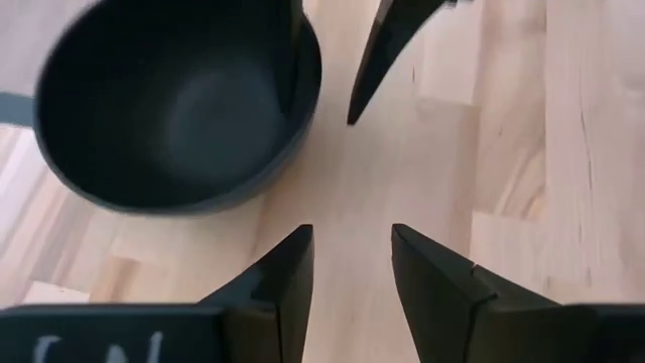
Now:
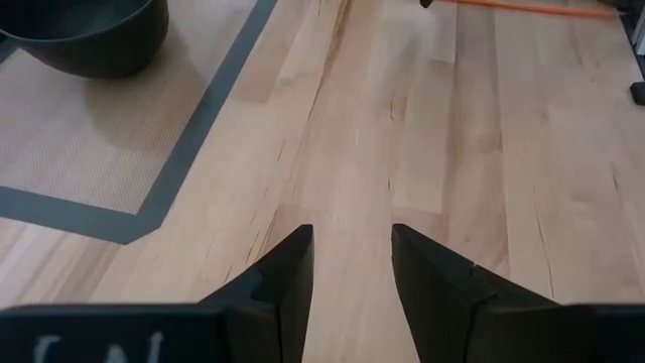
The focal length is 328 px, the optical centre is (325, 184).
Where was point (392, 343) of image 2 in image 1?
hidden
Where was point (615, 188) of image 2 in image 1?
out of view
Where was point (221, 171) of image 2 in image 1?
hidden
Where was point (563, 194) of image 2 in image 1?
[614, 81]
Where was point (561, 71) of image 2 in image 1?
out of view
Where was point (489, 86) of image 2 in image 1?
out of view
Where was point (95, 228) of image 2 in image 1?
hidden
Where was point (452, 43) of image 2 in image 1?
out of view
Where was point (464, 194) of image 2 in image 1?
[498, 83]
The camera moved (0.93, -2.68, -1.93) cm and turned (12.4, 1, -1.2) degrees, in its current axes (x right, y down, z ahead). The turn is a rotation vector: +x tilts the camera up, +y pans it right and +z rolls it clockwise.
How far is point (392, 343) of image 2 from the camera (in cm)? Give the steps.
In image 1: hidden, so can't triangulate
Depth: about 21.9 cm
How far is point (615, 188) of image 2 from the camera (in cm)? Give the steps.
In image 1: out of view, so can't triangulate
Depth: about 27.8 cm
